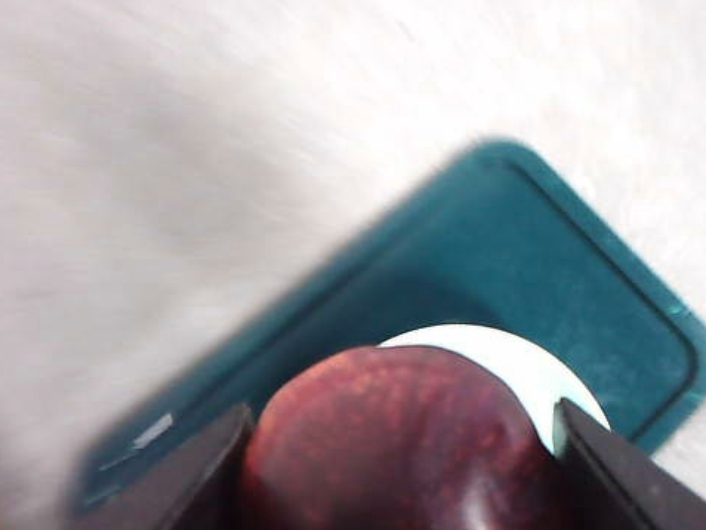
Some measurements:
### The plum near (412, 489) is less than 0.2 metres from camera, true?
Yes

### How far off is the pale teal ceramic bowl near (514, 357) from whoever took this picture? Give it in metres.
Approx. 0.275 metres

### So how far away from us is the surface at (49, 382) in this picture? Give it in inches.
Approx. 12.0 inches

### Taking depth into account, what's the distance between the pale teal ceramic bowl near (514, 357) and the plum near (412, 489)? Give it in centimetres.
Approx. 19.4 centimetres

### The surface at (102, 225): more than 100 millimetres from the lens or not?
Yes

